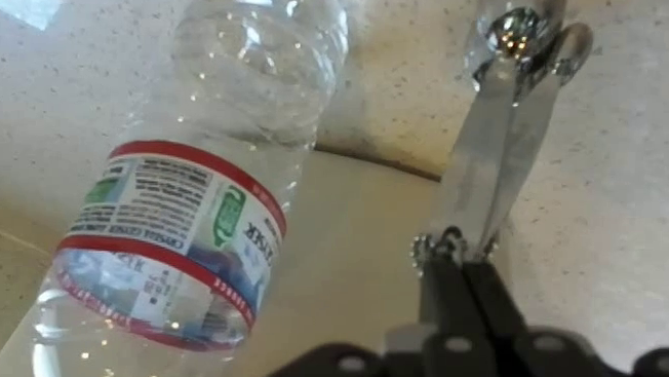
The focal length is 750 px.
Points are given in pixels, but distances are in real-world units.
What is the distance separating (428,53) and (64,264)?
0.165 m

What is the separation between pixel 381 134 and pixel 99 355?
185 mm

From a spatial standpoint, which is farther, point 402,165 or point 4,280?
point 4,280

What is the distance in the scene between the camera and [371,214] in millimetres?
351

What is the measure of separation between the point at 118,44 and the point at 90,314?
0.178 m

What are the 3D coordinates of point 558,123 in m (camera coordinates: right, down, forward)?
(0.094, -0.027, 0.321)

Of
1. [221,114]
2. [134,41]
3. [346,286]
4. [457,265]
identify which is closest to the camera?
[457,265]

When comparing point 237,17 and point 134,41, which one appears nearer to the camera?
point 237,17

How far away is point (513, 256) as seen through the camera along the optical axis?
0.412 metres

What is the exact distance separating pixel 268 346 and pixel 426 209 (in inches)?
4.22

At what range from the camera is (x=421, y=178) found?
369 mm

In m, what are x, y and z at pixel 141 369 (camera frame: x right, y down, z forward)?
(-0.056, 0.053, 0.215)

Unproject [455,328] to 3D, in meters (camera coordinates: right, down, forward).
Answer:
(0.021, 0.025, 0.133)

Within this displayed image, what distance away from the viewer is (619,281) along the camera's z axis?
0.405 meters

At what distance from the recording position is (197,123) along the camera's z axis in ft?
0.800

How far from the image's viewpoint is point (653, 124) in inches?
12.08

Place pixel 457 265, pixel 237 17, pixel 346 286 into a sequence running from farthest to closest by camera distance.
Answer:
pixel 346 286 → pixel 237 17 → pixel 457 265

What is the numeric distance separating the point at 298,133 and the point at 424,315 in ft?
0.446

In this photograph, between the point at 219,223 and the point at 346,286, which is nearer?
the point at 219,223

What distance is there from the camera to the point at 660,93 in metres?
0.293

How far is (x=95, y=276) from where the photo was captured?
0.216m

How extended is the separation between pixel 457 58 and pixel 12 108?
0.262 metres

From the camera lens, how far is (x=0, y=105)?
430mm
